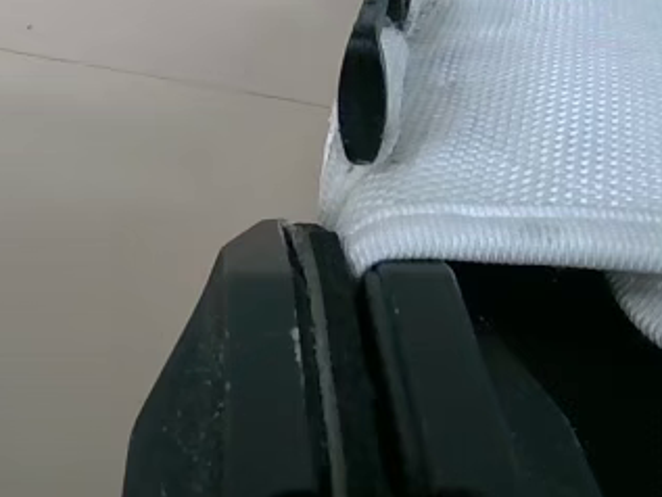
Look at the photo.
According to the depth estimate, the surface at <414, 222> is eight centimetres from the camera.
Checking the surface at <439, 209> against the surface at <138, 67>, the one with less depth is the surface at <439, 209>.
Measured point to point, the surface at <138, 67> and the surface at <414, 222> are thirteen centimetres apart.
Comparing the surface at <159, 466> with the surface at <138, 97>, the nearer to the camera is the surface at <159, 466>.
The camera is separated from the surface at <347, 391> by seven centimetres.
